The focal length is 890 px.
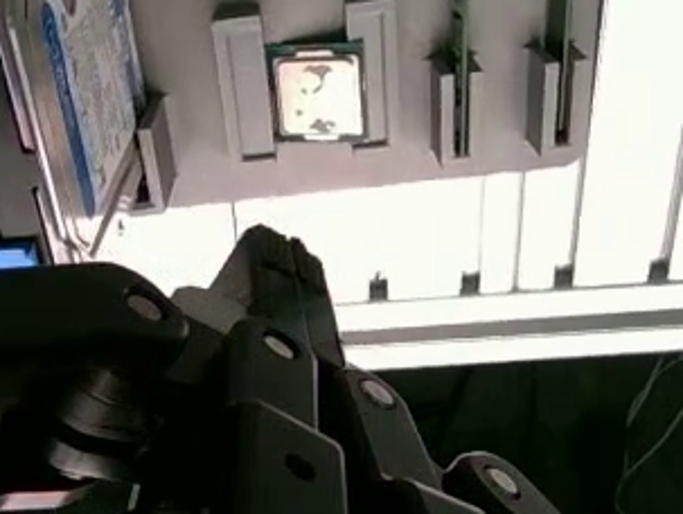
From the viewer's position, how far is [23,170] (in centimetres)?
20.2

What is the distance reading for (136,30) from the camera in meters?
0.335

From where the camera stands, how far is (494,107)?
35.8 cm

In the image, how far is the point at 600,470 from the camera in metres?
1.522

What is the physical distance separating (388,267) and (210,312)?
26.6 centimetres

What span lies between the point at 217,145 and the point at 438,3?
0.097m

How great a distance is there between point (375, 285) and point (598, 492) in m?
1.275

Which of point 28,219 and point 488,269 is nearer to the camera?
point 28,219

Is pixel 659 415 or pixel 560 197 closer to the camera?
pixel 560 197

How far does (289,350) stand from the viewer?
125mm

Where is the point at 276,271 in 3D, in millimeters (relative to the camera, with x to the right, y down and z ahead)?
(-12, 3, 156)

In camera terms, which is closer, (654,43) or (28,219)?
(28,219)

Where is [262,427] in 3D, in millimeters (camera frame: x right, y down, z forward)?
(-9, 19, 96)

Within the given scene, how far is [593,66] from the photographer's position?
14.08 inches

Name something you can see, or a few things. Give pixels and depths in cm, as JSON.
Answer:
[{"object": "disk", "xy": [48, 48], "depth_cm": 22.0}]

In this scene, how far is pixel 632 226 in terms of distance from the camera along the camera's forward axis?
0.397m

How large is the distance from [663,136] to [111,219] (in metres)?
0.228

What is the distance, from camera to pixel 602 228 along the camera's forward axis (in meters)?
0.397
